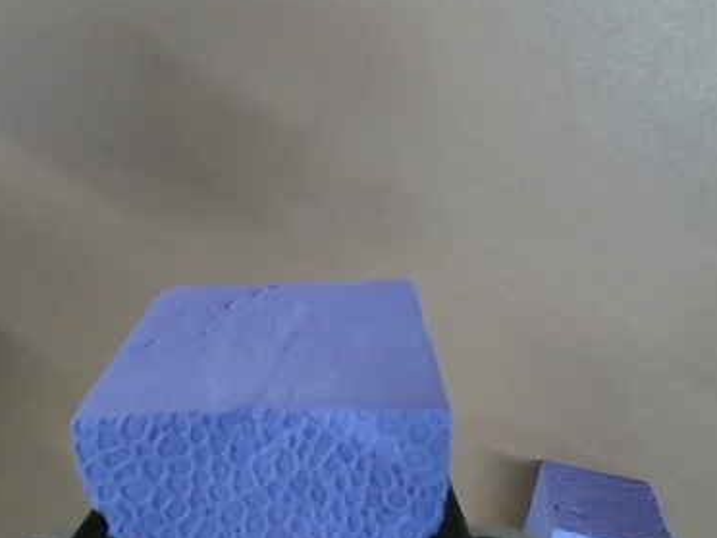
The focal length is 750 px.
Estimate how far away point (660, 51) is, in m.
0.346
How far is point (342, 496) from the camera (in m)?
0.115
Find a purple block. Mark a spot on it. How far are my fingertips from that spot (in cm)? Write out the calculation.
Where the fingertips would meet: pixel (285, 483), depth ≈ 16.4 cm
Purple block: pixel (263, 430), depth ≈ 11.4 cm
Forward = object depth - fingertip depth = 11.4 - 16.4 = -5.0 cm
Right of the fingertips ≈ 0.0 cm
Down from the fingertips ≈ -2.6 cm
Total distance = √(forward² + right² + down²) = √((-5.0)² + 0.0² + (-2.6)²) = 5.6 cm
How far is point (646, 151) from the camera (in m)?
0.359
